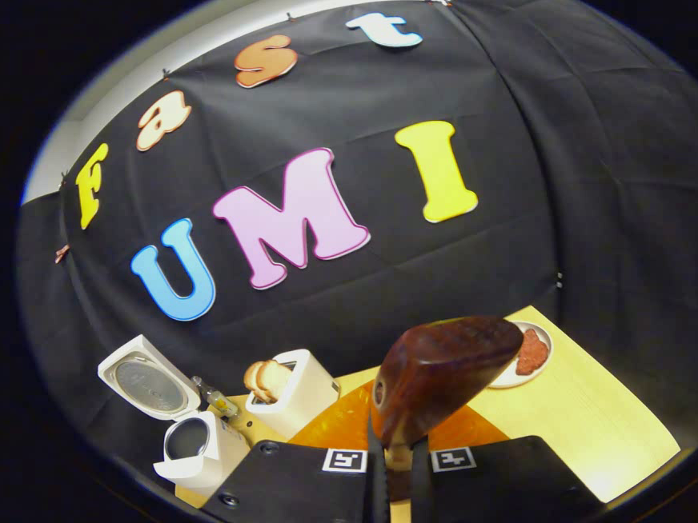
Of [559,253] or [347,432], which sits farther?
[559,253]

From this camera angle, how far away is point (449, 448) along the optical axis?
0.062m

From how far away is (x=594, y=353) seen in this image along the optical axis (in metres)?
0.542

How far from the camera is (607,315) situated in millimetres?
479

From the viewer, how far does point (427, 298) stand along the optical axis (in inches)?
27.29

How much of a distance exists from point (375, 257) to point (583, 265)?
0.668 metres

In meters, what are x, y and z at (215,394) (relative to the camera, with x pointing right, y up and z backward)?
(-0.411, -0.423, -0.573)

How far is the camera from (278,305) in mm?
695

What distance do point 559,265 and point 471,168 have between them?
1.646ft

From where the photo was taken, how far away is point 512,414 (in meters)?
0.293

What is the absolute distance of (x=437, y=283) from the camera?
68.2cm

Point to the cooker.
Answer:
[198, 445]

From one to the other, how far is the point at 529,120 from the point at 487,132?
0.599ft

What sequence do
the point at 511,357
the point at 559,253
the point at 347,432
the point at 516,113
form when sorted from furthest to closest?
the point at 559,253 → the point at 516,113 → the point at 347,432 → the point at 511,357

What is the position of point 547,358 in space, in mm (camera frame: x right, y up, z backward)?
(362, -210, -338)

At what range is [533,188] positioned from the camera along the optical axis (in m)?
0.613

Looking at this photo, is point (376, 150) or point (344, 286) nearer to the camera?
point (376, 150)

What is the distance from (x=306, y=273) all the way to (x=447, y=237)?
1.286 feet
